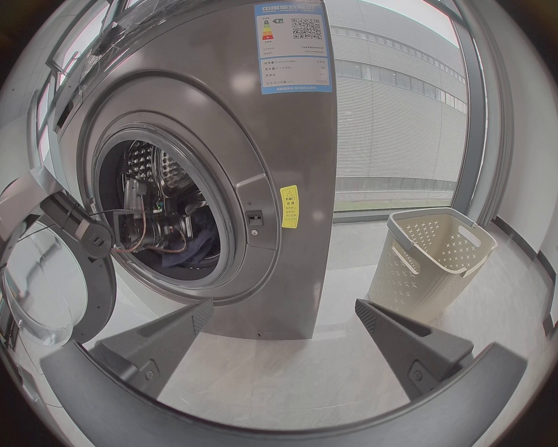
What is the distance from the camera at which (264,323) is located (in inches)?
13.97

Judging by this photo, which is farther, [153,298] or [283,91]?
[153,298]

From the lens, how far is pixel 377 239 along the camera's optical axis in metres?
0.835

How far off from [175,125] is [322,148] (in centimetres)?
17.1

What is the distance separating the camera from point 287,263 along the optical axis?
23.1cm

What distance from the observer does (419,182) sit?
3.028 ft

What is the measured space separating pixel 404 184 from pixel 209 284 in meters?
1.349

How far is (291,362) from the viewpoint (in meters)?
0.373

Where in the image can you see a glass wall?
(403, 115)

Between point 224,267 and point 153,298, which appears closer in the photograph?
point 224,267

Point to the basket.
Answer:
(409, 274)

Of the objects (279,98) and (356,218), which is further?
(356,218)

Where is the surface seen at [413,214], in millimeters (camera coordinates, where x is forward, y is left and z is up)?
(403, -444, 29)

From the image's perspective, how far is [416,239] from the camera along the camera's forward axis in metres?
0.450

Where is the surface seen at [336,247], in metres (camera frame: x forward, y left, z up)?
(0.826, -0.324, -0.133)

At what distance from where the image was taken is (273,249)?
221 millimetres

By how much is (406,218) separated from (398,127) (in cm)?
76.7

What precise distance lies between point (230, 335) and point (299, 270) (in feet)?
1.372

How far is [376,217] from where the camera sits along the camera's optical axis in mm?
1012
